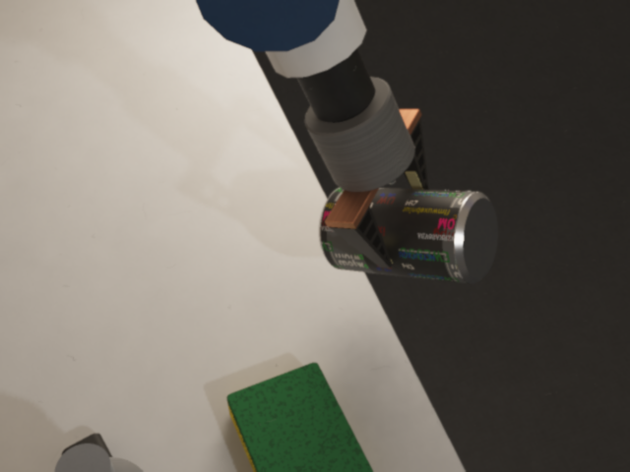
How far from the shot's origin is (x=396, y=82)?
233.9 cm

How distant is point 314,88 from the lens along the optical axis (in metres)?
0.551

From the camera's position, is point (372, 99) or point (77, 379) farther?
point (77, 379)

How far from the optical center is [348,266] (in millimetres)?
669

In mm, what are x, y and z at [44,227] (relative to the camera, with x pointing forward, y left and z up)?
(792, 245, 8)

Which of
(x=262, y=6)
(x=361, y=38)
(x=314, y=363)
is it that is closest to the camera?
(x=262, y=6)

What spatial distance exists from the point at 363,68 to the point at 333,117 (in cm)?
3.7

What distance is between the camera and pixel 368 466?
607mm

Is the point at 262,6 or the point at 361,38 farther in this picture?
the point at 361,38

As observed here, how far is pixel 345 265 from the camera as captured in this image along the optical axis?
66.9cm

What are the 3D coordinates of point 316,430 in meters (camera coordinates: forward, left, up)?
(0.626, -0.001, -0.139)

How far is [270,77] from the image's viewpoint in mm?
2362

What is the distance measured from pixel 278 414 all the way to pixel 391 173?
0.195 meters

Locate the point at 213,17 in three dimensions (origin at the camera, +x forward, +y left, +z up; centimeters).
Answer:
(49.4, 5.8, 12.4)

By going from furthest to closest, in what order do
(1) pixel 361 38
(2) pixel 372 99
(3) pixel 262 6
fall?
1. (2) pixel 372 99
2. (1) pixel 361 38
3. (3) pixel 262 6

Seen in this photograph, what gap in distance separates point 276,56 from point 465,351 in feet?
4.385

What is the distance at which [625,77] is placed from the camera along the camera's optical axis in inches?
91.95

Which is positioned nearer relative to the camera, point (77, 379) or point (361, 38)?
point (361, 38)

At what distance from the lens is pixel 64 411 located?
2.195ft

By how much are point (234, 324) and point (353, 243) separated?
160 mm

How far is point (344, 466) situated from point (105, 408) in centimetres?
19.3

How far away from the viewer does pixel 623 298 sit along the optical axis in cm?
186.0

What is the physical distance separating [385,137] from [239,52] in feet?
1.402
